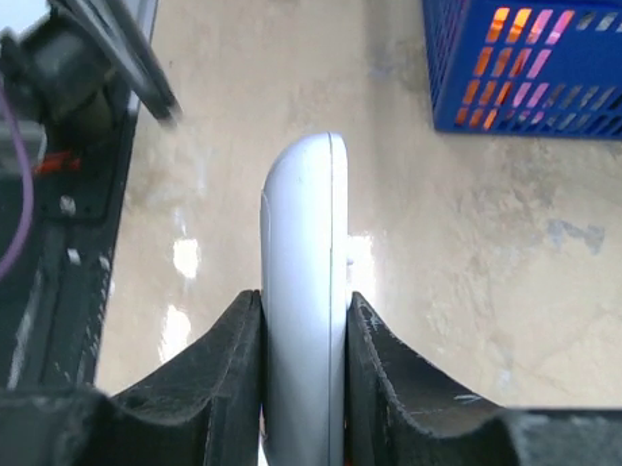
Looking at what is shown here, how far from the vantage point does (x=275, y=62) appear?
58.9 cm

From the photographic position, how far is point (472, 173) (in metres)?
0.537

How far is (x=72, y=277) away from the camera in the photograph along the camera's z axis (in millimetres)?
469

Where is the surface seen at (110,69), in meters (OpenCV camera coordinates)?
(-0.166, -0.135, 0.438)

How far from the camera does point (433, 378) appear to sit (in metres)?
0.085

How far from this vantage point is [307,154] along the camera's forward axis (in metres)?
0.119

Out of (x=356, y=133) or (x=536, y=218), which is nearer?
(x=536, y=218)

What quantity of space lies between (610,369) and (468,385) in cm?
12.8

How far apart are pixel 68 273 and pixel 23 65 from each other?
0.179 metres

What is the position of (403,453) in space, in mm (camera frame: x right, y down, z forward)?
(9, 23, 54)

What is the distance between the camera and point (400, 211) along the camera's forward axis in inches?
20.28

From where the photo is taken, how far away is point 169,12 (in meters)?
0.616

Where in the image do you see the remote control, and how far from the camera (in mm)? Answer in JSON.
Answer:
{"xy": [303, 224], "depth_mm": 119}

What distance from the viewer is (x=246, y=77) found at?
579 mm

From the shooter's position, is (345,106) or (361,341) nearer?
(361,341)

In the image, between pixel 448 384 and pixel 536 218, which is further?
pixel 536 218

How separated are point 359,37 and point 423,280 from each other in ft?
0.981

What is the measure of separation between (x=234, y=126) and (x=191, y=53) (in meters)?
0.112
